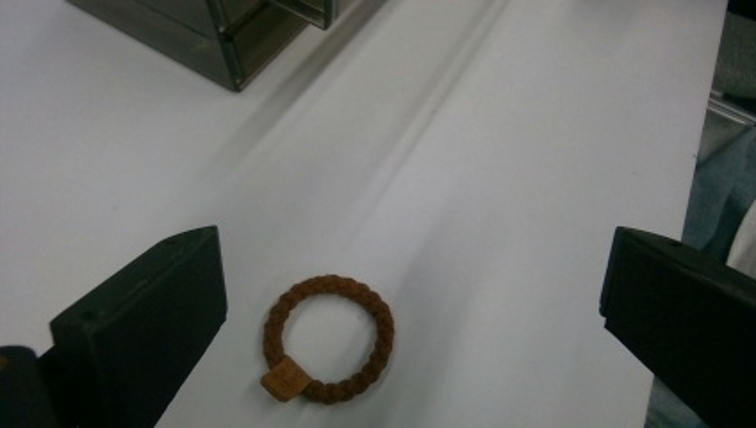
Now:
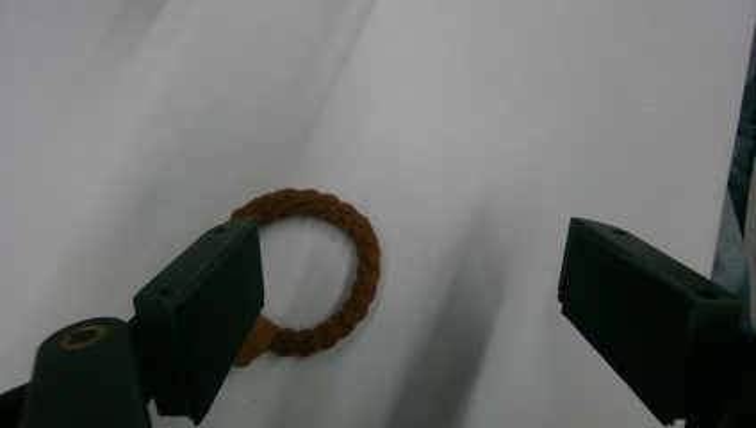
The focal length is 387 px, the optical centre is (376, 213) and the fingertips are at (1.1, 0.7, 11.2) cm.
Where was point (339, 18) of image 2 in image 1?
[387, 156]
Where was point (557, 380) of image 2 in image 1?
out of view
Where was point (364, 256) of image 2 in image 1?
[382, 333]
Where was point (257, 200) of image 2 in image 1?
[298, 285]
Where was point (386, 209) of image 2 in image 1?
[402, 300]
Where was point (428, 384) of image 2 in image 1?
out of view
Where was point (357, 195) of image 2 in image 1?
[383, 287]
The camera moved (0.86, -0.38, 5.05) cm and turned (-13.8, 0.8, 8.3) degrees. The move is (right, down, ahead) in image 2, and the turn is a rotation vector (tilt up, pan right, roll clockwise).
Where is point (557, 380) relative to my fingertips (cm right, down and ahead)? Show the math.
In image 1: out of view, so can't triangulate
Depth by eye ≈ 12.3 cm
Right of the camera = (x - centre x) · depth / focal length = (557 - 376) · 12.3 / 387 = 5.8 cm
Down from the camera = (y - centre y) · depth / focal length = (380 - 213) · 12.3 / 387 = 5.3 cm
Offset = (right, down, depth) - fingertips = (5.8, 5.3, 12.3) - (1.1, 0.7, 11.2) = (4.7, 4.6, 1.1) cm
Would closing now pinch that exact spot? no
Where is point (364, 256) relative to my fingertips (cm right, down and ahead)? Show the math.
In image 1: (382, 333)
Lens distortion: small
Without the rotation = (382, 333) rotated by (13.8, -0.8, -8.3) degrees = (386, 235)
Shift in x = 386 - 364 = 22 px
Pixels from centre = 386 - 376 = 10 px
Depth = (focal length · move right - pixels from centre · move ahead) / shift = (387 · 0.86 - 10 · 5.05) / 22 = (332.82 - 50.5) / 22 = 282.32 / 22 = 12.8 cm
Right of the camera = (x - centre x) · depth / focal length = (364 - 376) · 12.8 / 387 = -0.4 cm
Down from the camera = (y - centre y) · depth / focal length = (256 - 213) · 12.8 / 387 = 1.4 cm
Offset = (right, down, depth) - fingertips = (-0.4, 1.4, 12.8) - (1.1, 0.7, 11.2) = (-1.5, 0.7, 1.6) cm
Would closing now pinch that exact spot? maybe
